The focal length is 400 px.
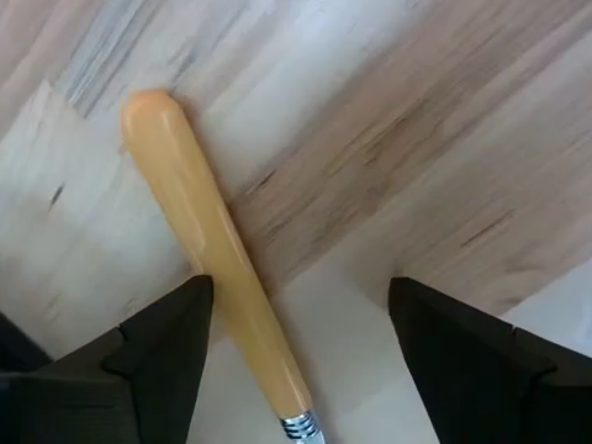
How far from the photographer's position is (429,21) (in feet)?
0.289

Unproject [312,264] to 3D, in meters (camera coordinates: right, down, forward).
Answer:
(0.004, 0.011, 0.108)

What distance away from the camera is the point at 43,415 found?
36mm

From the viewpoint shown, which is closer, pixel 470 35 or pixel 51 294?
pixel 470 35

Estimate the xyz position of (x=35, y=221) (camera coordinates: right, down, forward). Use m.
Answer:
(-0.075, 0.000, 0.109)

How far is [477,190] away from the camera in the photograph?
3.89 inches

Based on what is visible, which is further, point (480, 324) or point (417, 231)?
point (417, 231)

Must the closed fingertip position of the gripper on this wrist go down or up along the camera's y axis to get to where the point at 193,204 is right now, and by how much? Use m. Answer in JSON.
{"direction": "up", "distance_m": 0.025}

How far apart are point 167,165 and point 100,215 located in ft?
0.100

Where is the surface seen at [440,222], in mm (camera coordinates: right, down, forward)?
(36, 0, 102)

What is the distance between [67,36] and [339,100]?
6.8 centimetres

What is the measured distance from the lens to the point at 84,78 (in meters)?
0.096

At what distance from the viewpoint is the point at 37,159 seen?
0.103m

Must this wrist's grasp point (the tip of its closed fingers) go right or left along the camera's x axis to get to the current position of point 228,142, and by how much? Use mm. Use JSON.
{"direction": "left", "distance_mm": 19}

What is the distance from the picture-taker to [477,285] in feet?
0.349

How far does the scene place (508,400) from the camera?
0.065 meters

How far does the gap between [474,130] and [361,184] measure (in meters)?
0.028

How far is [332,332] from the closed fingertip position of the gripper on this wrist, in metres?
0.014

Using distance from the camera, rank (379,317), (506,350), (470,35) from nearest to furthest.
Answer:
(506,350) < (470,35) < (379,317)

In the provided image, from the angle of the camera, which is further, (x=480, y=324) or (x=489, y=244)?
(x=489, y=244)

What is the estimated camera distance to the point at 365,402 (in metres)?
0.120

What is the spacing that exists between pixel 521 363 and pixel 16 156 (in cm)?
12.5

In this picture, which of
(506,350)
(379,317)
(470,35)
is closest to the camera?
(506,350)

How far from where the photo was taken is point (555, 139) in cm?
9.4

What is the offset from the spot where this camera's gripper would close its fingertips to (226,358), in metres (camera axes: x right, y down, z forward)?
(-0.023, 0.021, 0.009)

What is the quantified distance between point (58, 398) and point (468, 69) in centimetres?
9.6
